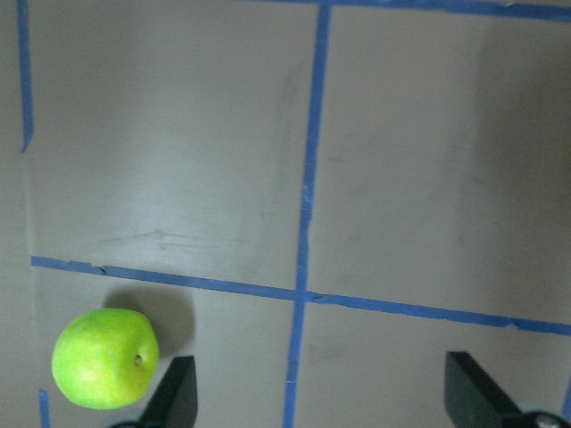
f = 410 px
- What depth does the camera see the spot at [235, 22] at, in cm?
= 31.3
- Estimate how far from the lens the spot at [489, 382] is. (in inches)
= 4.8
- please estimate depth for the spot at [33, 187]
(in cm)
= 36.4
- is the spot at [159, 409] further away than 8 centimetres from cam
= yes
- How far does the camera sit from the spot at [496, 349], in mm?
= 347
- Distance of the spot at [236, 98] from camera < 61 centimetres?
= yes
